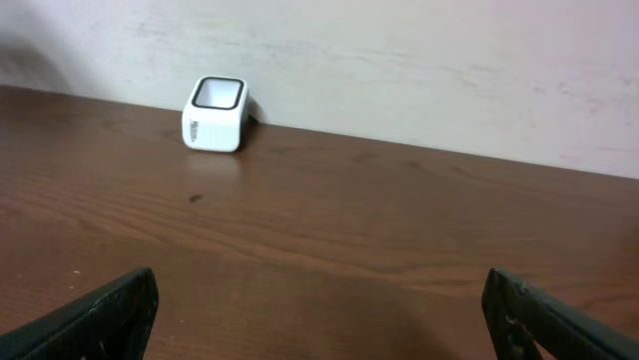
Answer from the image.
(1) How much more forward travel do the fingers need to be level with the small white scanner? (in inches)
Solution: 16
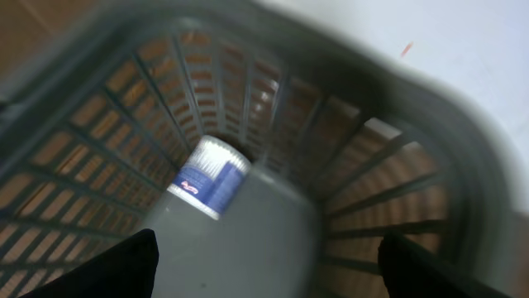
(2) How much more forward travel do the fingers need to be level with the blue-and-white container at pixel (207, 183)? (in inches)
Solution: 8
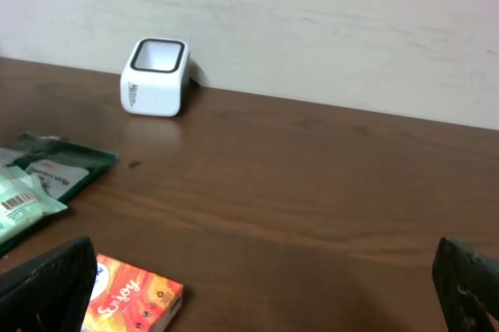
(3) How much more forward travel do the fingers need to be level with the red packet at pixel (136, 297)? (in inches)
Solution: 3
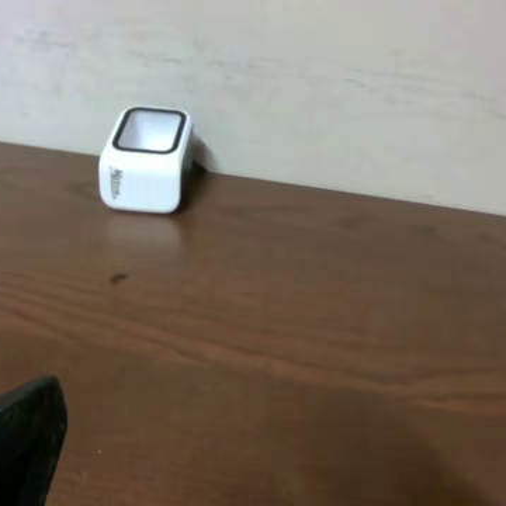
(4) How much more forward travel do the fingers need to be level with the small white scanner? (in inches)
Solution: 16
